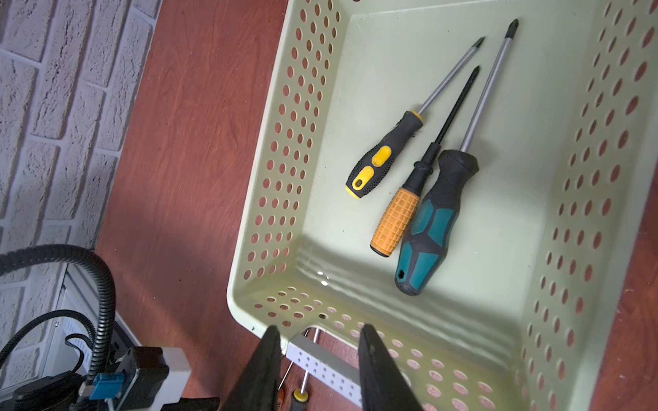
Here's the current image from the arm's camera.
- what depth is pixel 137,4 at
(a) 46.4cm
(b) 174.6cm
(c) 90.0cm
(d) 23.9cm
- a
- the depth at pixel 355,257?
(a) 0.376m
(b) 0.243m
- b
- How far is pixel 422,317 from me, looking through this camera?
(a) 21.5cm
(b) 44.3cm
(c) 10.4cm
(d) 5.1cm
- a
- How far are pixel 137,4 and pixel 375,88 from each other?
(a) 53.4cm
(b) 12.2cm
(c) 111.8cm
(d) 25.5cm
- a
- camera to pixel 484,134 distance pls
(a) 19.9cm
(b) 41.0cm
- a
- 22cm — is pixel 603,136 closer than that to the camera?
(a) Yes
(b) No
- a
